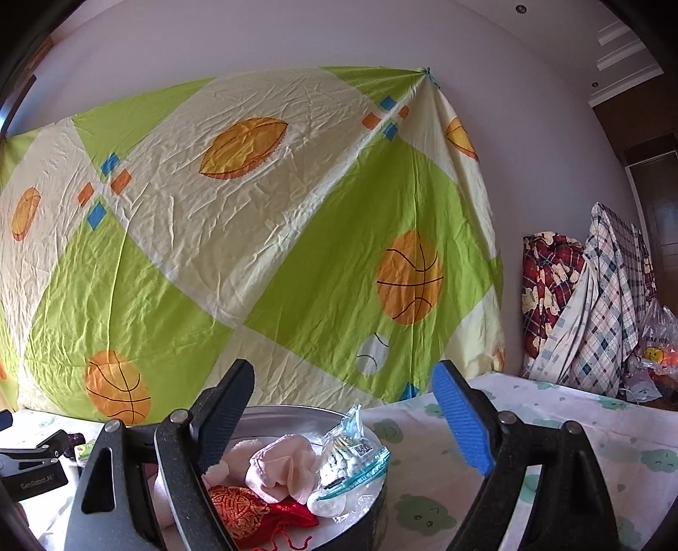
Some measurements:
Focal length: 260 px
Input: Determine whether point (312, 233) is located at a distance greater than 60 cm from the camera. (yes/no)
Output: no
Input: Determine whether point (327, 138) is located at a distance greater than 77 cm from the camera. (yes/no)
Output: no
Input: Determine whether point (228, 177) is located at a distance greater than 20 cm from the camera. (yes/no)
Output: yes
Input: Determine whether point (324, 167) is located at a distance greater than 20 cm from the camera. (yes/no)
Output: yes
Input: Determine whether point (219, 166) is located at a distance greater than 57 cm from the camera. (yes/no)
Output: no
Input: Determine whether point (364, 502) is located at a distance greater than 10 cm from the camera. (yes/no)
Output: yes
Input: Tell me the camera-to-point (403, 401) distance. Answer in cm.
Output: around 42.6 cm
